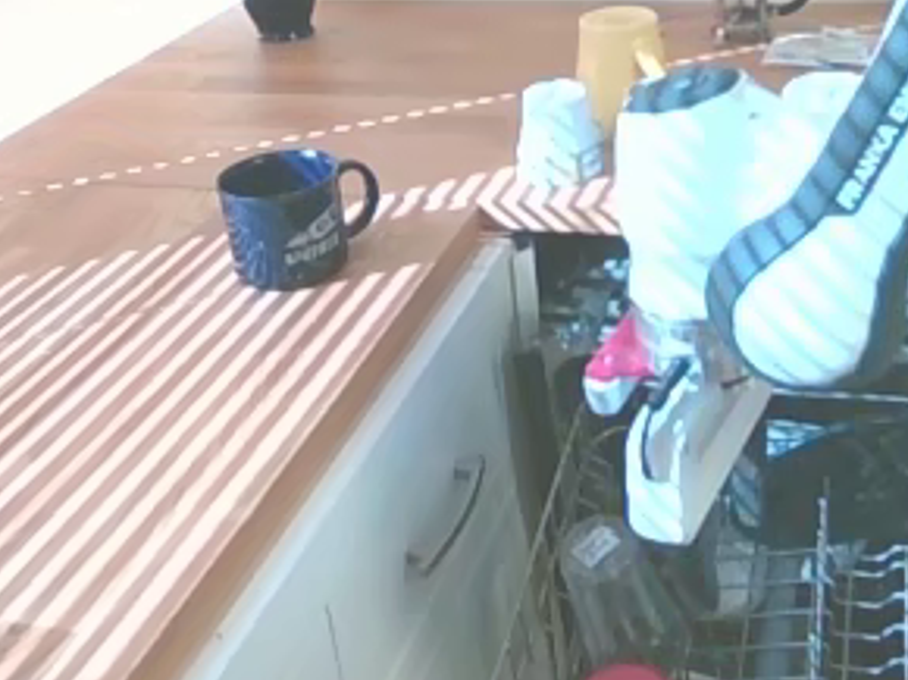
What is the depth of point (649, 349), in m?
0.75
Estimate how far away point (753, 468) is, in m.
0.86
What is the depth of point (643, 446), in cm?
70.0
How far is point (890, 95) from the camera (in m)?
0.56
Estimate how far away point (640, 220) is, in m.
0.71
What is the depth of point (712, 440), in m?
0.75
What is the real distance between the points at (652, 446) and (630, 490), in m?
0.04
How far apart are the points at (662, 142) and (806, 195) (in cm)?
11.9
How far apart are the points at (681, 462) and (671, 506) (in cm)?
2.8
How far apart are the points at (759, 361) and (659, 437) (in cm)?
12.0
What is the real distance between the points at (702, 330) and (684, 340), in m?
0.01
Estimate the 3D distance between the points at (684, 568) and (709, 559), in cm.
2.2
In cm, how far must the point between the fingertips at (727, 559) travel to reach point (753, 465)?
6.5
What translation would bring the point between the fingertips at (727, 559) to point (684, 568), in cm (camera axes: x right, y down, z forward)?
-3.6, -1.1, -5.4
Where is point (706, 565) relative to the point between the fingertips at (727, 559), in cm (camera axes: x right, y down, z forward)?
-2.3, -1.7, -6.7
